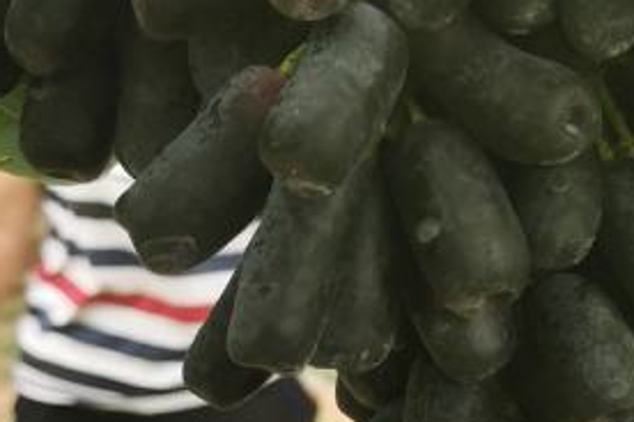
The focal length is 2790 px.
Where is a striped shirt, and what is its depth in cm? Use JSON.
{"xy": [109, 308], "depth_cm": 401.9}
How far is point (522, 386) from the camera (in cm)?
177.5
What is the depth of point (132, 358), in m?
4.009
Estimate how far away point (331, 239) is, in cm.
169.6
